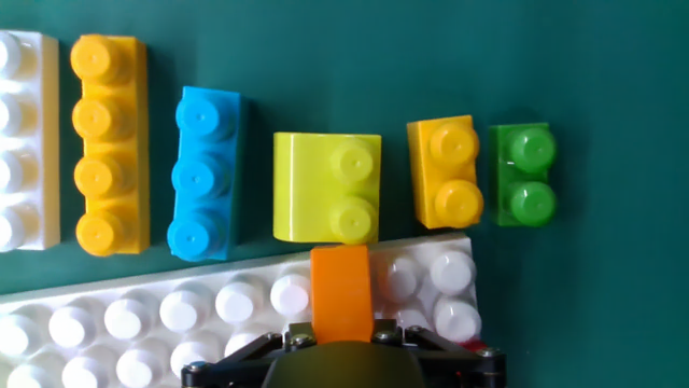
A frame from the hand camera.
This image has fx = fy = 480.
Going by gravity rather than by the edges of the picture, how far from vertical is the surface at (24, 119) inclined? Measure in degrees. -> approximately 17 deg
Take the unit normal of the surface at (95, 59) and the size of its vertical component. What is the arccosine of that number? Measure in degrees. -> approximately 5 deg
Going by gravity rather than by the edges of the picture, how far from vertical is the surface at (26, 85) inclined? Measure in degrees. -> approximately 44 deg
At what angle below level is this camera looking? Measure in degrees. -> approximately 83 deg
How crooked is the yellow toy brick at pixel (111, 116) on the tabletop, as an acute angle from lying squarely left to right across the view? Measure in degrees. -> approximately 89 deg
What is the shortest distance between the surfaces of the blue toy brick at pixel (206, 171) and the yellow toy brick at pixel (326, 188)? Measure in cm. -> approximately 1.7 centimetres
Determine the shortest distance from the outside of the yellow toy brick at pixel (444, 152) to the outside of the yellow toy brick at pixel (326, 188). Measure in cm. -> approximately 2.2 centimetres
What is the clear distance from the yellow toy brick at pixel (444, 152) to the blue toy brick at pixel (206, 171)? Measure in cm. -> approximately 9.6 centimetres
